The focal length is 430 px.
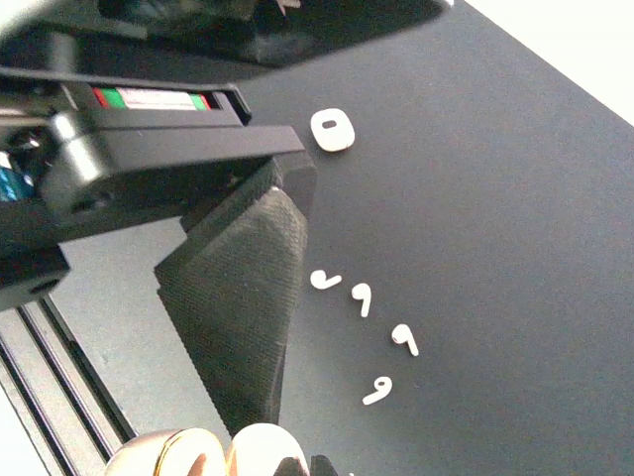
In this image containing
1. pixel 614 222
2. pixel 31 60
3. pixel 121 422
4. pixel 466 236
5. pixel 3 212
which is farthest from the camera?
pixel 614 222

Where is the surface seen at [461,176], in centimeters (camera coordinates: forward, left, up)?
(52.1, -17.1, 7.4)

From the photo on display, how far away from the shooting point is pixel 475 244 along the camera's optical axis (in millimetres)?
481

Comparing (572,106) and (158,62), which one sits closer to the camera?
(158,62)

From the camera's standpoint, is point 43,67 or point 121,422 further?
point 121,422

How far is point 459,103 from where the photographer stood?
0.575 m

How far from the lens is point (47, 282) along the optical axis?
97mm

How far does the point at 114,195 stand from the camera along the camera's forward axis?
0.281ft

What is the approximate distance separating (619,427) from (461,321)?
170 mm

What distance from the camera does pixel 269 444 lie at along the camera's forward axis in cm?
10.9

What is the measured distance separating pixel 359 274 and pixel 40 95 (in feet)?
1.280

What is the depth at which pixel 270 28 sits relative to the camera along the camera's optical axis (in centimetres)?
6.8

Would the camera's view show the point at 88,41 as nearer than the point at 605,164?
Yes

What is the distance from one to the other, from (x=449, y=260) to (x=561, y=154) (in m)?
0.231

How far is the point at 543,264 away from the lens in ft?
1.581

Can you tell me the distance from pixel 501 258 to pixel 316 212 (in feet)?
0.683

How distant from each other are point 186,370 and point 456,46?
0.563m

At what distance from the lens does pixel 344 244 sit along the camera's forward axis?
460 millimetres

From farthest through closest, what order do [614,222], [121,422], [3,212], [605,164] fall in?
[605,164] → [614,222] → [121,422] → [3,212]

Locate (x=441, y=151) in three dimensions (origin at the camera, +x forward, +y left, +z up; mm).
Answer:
(534, -151, 106)

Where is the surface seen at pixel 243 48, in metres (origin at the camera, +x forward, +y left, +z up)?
(0.076, 0.013, 0.034)

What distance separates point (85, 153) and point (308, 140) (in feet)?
1.488

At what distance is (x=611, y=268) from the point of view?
492 mm
